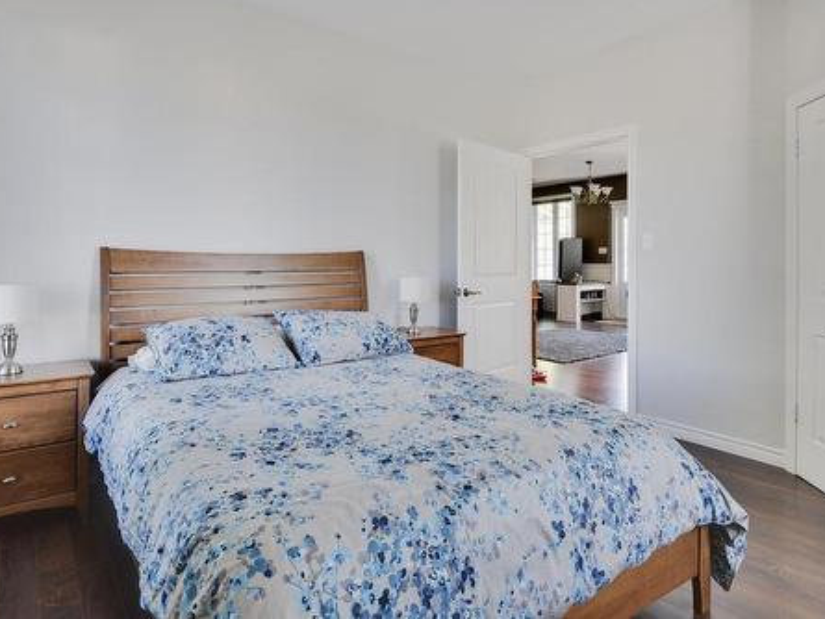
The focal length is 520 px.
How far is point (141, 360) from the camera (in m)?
2.441
